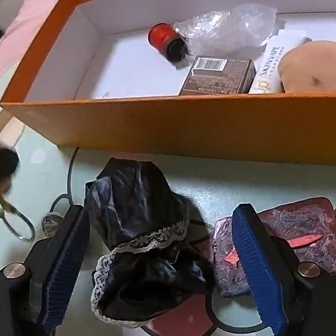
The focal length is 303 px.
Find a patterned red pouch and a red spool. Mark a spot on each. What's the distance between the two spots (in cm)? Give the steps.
Patterned red pouch: at (309, 222), depth ≈ 11.5 cm
Red spool: at (168, 38), depth ≈ 22.0 cm
Difference in the image plane ≈ 12.4 cm
Depth difference = 22.0 − 11.5 = 10.5 cm
Total distance = √(difference in the image plane² + depth difference²) = √(12.4² + 10.5²) = 16.2 cm
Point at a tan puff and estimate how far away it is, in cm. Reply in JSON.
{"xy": [327, 67], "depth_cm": 14.6}
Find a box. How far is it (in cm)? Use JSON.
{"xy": [209, 122], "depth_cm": 14.2}
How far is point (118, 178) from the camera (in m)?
0.149
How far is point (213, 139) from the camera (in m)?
0.157
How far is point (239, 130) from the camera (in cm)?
14.1
